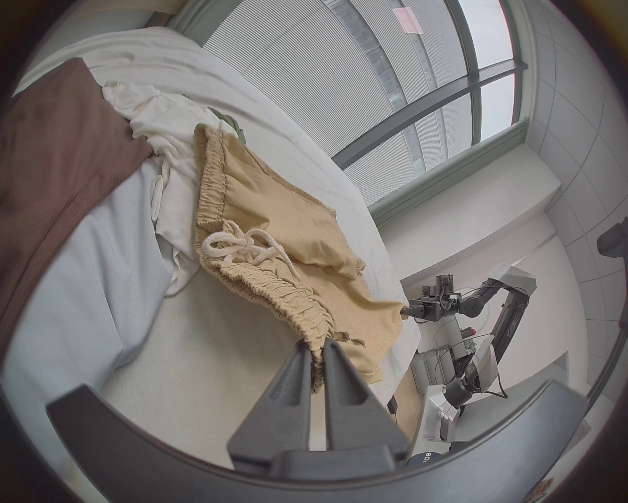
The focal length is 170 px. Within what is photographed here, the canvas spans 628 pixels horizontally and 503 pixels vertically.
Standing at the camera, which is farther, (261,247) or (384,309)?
(384,309)

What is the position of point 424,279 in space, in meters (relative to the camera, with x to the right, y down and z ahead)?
(1.600, 0.400, 2.147)

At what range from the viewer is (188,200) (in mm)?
146

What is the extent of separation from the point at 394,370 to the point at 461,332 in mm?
2135

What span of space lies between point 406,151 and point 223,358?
189.2 cm

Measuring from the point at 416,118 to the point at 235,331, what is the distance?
5.681 feet

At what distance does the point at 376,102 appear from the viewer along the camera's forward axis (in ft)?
3.32

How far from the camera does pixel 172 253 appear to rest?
0.13 m

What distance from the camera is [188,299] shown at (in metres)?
0.14

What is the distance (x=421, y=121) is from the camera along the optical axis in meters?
1.09

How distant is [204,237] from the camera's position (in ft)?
0.49

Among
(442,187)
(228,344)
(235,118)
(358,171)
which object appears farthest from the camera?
(442,187)

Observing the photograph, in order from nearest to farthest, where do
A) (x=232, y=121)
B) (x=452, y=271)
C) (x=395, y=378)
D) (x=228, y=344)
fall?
(x=228, y=344)
(x=232, y=121)
(x=395, y=378)
(x=452, y=271)

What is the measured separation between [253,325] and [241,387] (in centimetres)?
7.0

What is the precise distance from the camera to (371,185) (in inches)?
66.13

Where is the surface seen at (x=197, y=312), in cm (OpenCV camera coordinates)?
(-11.4, 6.1, 14.1)

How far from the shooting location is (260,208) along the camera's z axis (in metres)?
0.20

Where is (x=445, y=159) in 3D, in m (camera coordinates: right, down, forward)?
(1.496, -1.038, 1.469)

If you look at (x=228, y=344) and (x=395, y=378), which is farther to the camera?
(x=395, y=378)

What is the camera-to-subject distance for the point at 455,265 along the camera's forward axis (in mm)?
2027

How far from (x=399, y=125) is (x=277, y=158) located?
128.1 cm

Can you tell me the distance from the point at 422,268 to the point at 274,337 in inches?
81.31
